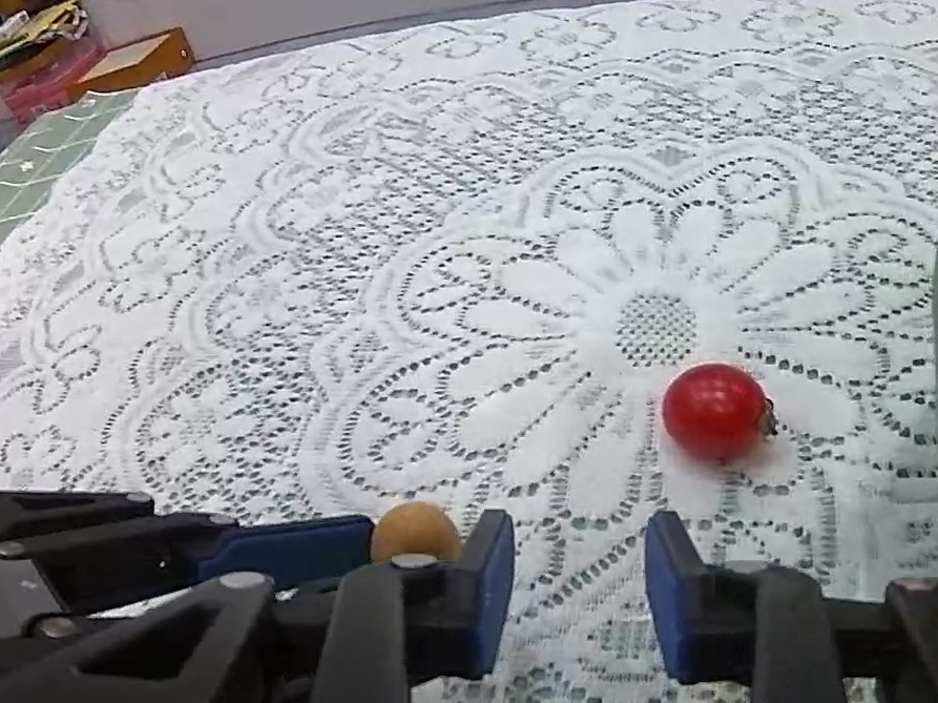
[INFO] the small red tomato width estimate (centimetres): 3.0
